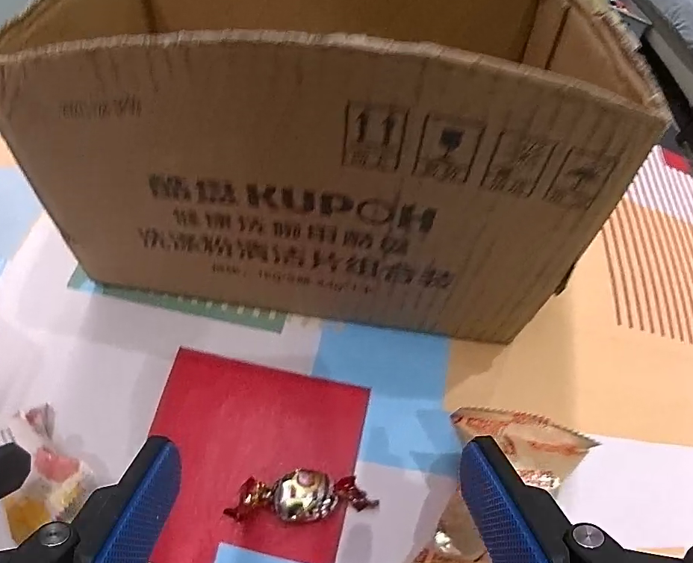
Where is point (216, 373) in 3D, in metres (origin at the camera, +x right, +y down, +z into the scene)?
(-0.062, 0.044, 0.213)

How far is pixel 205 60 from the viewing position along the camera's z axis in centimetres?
11.1

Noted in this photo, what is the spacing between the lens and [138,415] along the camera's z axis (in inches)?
7.77

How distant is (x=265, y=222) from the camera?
169 millimetres

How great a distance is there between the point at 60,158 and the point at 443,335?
19.1cm

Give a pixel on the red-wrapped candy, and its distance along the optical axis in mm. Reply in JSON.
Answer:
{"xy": [301, 497], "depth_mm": 167}

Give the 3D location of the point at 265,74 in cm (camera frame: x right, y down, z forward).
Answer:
(-2.1, -5.6, 11.3)

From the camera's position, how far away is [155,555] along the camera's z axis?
0.530 ft

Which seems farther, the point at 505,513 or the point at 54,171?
the point at 54,171

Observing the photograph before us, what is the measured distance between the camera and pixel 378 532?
0.176 m

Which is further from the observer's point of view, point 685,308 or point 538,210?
point 685,308

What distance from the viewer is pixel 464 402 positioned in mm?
212

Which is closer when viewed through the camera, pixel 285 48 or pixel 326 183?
pixel 285 48

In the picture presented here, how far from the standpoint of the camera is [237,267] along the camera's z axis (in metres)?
0.198

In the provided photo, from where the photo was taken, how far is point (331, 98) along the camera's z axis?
0.387 feet

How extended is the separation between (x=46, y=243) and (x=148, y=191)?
151 mm

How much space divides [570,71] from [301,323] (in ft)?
0.591

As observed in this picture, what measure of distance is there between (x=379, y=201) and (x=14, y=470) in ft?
0.504
